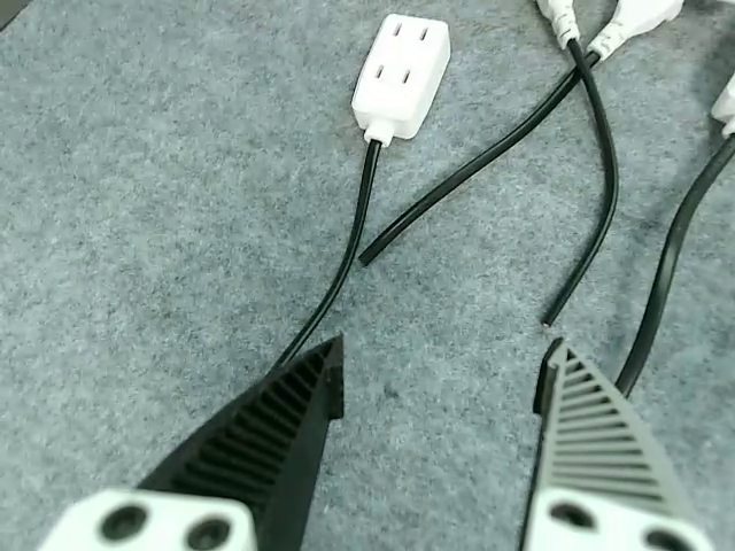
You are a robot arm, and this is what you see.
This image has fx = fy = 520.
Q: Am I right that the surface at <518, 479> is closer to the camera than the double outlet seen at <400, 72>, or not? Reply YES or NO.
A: YES.
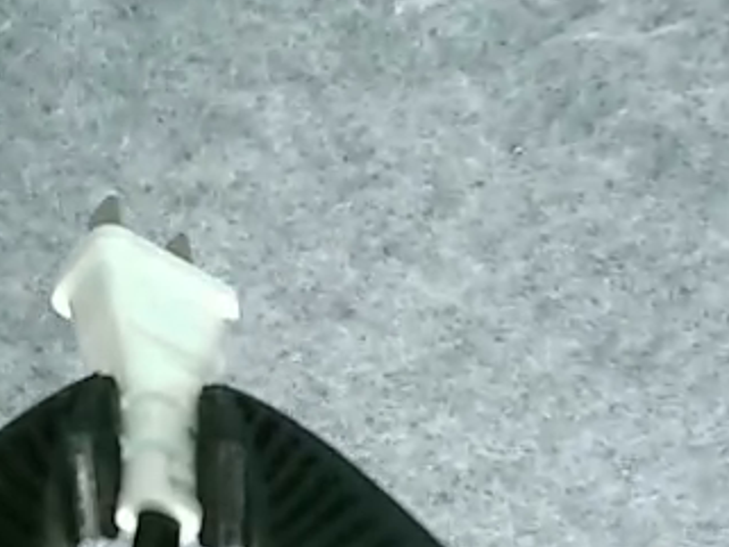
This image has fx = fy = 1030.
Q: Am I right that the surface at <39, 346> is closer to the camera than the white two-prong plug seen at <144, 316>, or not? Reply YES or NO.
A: NO.
